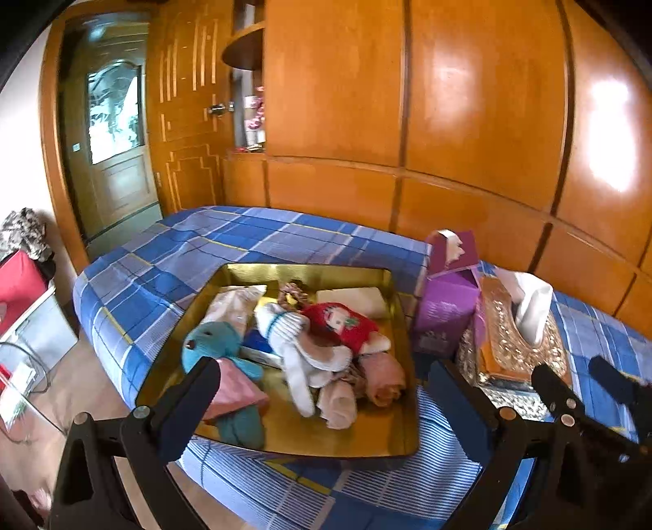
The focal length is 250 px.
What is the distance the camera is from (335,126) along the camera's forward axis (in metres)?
0.518

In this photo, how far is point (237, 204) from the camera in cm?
82.3

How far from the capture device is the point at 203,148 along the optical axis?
1.174 meters

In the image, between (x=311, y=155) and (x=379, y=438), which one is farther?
(x=311, y=155)

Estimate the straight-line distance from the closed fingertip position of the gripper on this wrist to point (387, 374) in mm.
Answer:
137

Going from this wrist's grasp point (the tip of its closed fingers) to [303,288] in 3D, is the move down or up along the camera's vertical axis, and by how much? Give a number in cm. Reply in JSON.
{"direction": "up", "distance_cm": 2.8}

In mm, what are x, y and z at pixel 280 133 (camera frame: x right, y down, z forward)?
(-119, -414, 589)

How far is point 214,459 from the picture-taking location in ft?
0.637

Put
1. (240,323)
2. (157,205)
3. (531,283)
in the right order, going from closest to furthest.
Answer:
(531,283) < (240,323) < (157,205)

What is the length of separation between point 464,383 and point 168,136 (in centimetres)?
188.9

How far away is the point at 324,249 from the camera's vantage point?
518 mm

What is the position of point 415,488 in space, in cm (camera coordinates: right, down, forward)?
(8.7, 19.2, 16.6)

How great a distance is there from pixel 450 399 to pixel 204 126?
155.3 centimetres

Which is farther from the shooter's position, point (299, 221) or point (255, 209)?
point (255, 209)

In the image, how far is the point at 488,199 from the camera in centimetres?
44.7

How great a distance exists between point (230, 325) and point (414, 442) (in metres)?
0.228

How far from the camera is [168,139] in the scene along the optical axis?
1.231 m

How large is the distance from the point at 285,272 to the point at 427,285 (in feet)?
0.753

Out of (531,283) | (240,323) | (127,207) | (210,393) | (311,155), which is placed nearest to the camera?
(210,393)

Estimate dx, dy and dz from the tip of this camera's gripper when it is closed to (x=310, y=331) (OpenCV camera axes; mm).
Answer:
(-14, 17, 145)

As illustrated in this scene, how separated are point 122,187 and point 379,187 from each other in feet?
11.279

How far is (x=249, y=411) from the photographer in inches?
8.65

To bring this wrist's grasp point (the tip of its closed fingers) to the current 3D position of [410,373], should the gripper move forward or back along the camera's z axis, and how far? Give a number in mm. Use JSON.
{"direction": "forward", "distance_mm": 98}

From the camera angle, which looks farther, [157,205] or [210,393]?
[157,205]

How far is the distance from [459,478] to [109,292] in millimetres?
673

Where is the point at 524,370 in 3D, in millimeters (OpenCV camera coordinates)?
(177, 76, 159)

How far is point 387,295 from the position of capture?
0.371 meters
